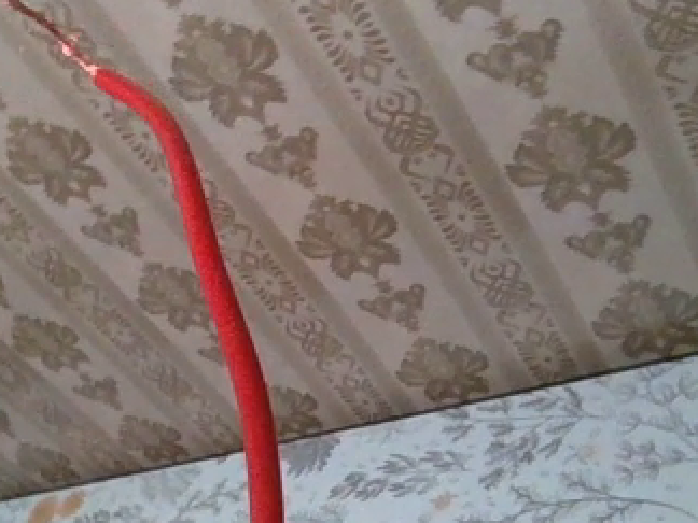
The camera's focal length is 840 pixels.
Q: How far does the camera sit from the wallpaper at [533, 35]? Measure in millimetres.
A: Depth: 426 millimeters.
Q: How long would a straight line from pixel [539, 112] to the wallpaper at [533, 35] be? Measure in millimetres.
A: About 45 millimeters, straight-line.
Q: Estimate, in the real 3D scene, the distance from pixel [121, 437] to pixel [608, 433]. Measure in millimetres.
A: About 421 millimeters.
